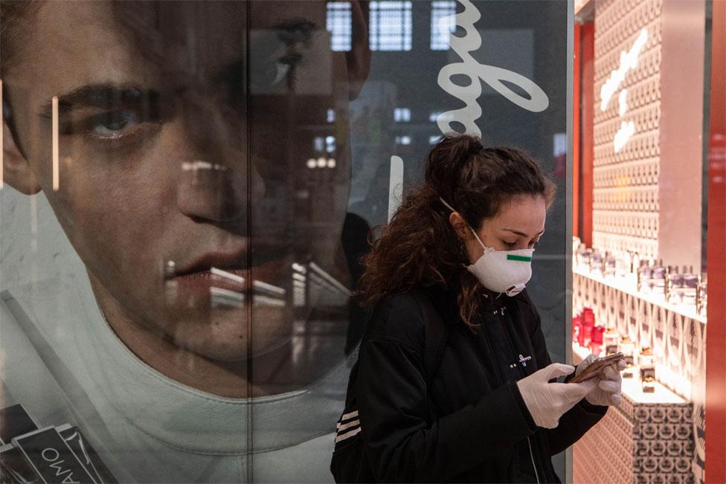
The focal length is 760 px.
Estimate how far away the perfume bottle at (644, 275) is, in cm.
398.2
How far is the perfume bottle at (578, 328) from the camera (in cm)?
469.9
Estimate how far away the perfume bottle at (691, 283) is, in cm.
352.0
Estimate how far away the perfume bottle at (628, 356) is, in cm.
385.2
